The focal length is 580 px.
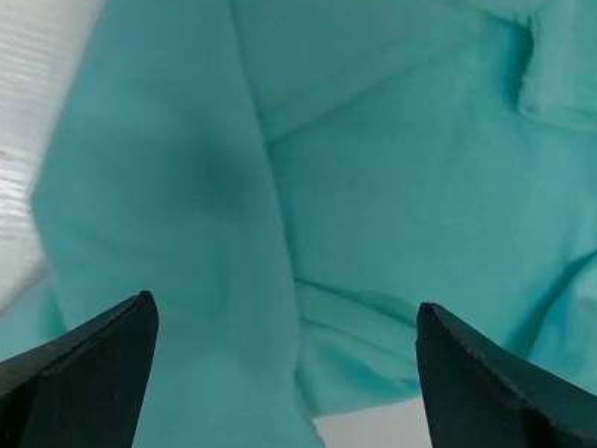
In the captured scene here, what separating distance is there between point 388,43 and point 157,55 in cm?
9.3

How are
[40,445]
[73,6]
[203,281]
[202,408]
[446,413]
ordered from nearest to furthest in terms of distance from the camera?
[40,445] < [446,413] < [73,6] < [203,281] < [202,408]

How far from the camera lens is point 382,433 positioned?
0.33 meters

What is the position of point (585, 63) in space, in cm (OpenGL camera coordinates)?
(12.7, 7.1, -25.5)

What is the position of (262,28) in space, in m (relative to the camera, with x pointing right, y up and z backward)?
(-0.014, 0.075, -0.225)

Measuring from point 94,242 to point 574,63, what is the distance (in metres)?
0.21

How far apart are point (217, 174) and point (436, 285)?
5.27 inches

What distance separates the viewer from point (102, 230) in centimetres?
21.2

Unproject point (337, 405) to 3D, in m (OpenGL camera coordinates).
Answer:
(0.020, -0.093, -0.295)

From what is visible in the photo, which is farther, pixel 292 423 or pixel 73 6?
pixel 292 423

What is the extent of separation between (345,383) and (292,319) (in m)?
0.06

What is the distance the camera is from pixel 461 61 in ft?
0.82

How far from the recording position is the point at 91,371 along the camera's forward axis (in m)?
0.11

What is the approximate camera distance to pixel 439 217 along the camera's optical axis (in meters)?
0.28

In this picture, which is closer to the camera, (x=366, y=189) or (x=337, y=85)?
(x=337, y=85)

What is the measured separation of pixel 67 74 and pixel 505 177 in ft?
0.66

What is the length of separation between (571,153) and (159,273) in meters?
0.21

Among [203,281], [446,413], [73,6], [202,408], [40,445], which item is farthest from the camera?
[202,408]

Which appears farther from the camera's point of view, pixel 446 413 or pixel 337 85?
pixel 337 85

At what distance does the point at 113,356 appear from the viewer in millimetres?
119

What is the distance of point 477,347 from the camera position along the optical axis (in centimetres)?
10.8

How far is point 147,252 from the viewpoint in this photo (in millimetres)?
218

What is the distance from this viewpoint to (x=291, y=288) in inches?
9.55
